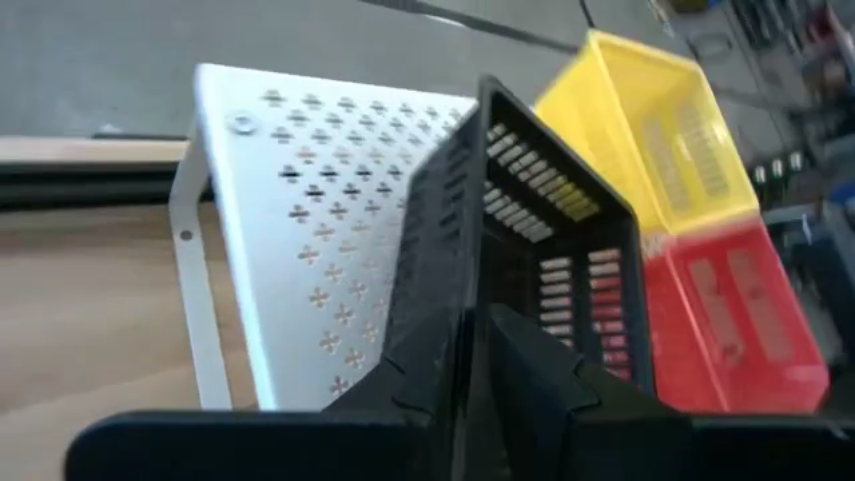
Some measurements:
Query: What is the forward (approach-axis) distance from the jaw tips to the red basket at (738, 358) (cm)? Leave out the unit.
Result: 17
Query: How far left/right must the TCP travel to sit in line with the red basket (cm)? Leave out the unit. Positive means right.
Result: +21
